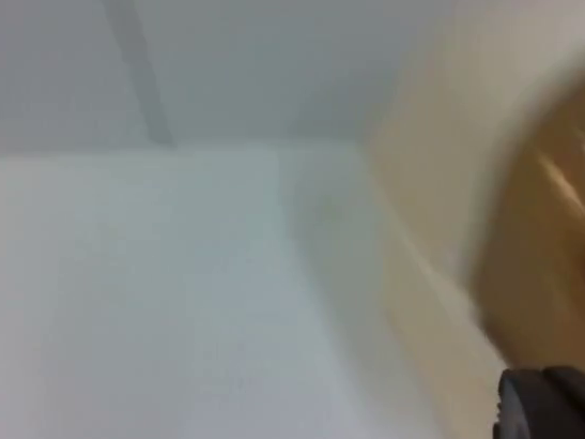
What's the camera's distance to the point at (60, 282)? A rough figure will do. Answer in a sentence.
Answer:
In this image, the depth of the point at (60, 282) is roughly 0.51 meters.
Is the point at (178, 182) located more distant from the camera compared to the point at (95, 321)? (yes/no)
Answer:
yes
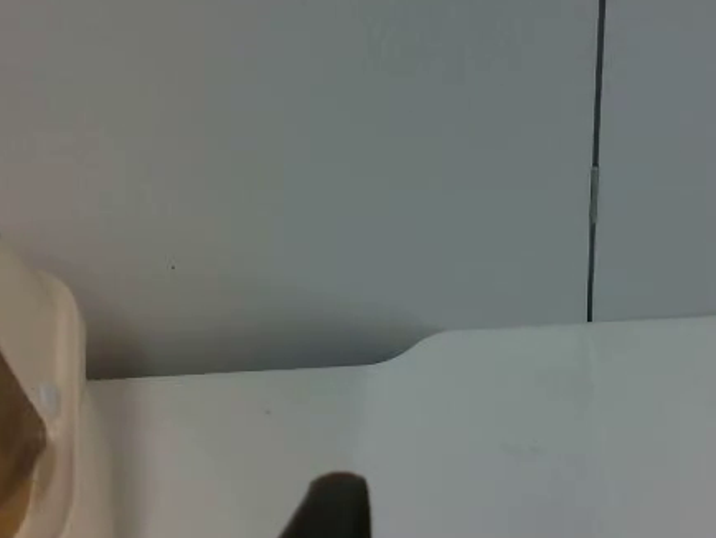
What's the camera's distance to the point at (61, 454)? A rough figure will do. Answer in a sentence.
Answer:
In this image, the depth of the point at (61, 454) is roughly 0.52 meters.
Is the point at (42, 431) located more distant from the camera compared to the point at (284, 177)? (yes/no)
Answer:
no
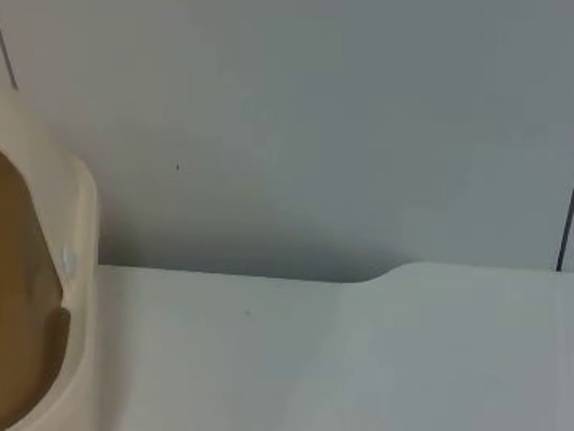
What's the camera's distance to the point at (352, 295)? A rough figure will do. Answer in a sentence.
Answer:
In this image, the depth of the point at (352, 295) is roughly 0.74 meters.
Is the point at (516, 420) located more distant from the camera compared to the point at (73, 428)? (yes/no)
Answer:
yes
